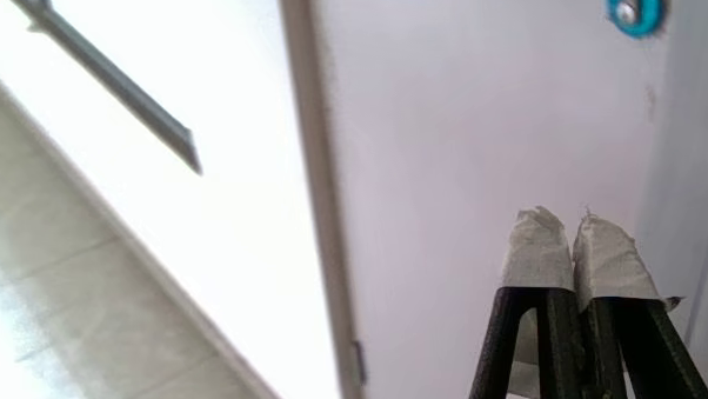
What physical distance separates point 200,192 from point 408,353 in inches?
20.56

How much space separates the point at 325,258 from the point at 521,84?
20.32 inches

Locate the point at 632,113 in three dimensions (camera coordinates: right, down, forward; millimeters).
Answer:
(204, -65, 540)

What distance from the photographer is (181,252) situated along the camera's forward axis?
1.643 m

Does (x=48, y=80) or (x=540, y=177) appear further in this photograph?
(x=48, y=80)

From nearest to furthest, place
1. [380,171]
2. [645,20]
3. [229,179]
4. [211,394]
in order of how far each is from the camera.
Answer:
[645,20], [380,171], [229,179], [211,394]

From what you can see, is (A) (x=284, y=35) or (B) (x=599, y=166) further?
(A) (x=284, y=35)

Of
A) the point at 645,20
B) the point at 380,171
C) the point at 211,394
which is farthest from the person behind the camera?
the point at 211,394

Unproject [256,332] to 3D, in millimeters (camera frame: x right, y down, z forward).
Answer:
(-176, 250, 1462)

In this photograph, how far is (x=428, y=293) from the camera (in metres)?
0.909

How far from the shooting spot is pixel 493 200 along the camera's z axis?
0.721 m

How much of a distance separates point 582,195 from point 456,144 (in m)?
0.157

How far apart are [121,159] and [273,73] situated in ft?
3.038

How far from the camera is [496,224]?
0.733 meters

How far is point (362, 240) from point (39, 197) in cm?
161.1

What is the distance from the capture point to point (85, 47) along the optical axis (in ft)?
5.746

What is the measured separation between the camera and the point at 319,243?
1.064 m

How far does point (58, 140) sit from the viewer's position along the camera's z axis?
2.213 m

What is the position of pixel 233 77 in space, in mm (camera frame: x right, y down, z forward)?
(-148, -154, 1039)

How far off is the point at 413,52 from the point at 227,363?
1281 mm

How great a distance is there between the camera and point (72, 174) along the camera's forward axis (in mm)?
2262

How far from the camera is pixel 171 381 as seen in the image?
184.3cm

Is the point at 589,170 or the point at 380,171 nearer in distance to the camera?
the point at 589,170
